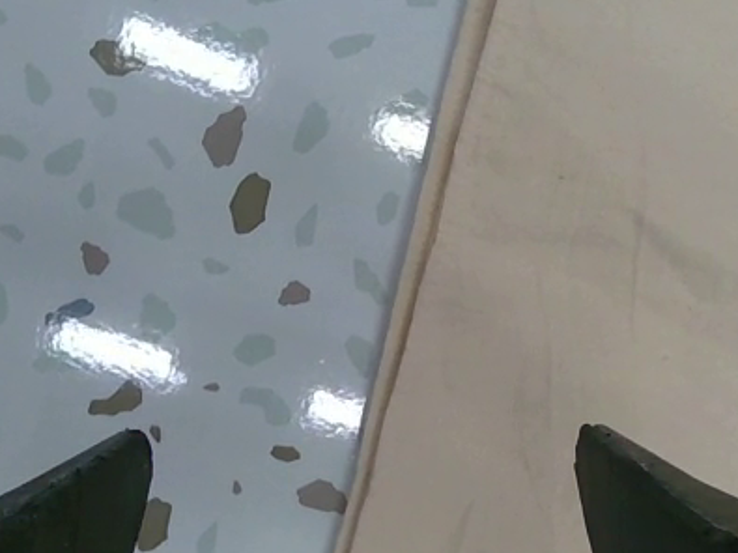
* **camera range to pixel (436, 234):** 25.5cm.
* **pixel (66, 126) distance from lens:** 24.0cm.
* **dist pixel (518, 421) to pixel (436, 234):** 7.6cm.
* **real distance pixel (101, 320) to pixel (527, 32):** 17.4cm.
